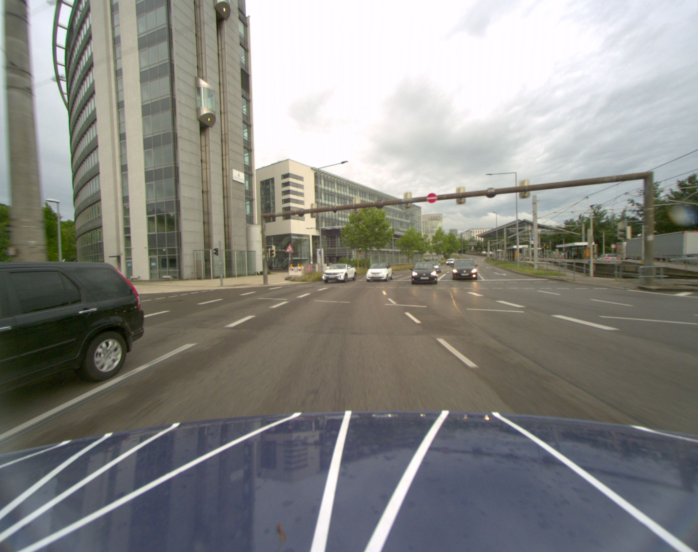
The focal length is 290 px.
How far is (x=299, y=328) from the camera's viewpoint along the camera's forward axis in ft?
24.5

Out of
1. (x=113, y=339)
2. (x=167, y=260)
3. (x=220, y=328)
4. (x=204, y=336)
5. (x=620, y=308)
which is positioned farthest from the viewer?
(x=167, y=260)

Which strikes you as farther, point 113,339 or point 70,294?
point 113,339

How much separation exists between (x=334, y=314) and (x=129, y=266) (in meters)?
32.7

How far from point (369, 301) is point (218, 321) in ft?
19.1

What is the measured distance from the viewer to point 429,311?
30.5 feet

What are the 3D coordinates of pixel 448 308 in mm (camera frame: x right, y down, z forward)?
(3375, 1095, 9798)

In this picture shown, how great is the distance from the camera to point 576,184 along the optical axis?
556 inches

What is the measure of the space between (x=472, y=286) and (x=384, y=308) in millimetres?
8519

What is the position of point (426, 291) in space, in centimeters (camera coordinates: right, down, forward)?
(389, 80, 1449)

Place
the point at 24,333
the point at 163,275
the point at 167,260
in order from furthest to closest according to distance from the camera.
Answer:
the point at 163,275, the point at 167,260, the point at 24,333

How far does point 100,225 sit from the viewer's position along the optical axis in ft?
122

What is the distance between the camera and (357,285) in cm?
1904

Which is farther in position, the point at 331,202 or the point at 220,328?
the point at 331,202

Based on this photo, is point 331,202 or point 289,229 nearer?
point 289,229

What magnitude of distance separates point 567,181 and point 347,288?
42.3ft

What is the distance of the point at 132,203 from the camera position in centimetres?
3100

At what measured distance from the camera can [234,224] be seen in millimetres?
34536

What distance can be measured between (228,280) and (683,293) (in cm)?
2864

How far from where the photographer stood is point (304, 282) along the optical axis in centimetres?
2401

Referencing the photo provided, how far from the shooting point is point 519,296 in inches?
480

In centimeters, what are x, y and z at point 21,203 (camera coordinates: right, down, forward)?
(-742, -164, 646)

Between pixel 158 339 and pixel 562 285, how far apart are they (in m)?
18.2
